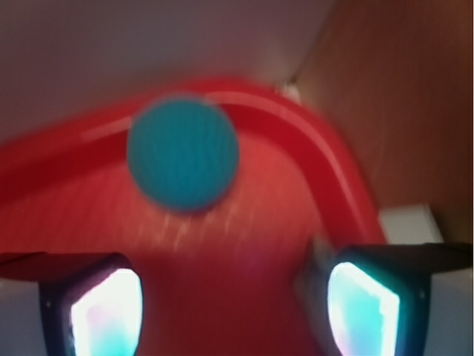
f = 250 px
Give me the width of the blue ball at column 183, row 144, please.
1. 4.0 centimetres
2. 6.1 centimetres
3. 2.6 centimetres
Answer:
1. 4.0 centimetres
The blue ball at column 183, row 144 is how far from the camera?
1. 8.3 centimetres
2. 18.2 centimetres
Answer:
1. 8.3 centimetres
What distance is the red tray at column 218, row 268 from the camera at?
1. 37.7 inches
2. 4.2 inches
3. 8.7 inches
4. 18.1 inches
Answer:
2. 4.2 inches
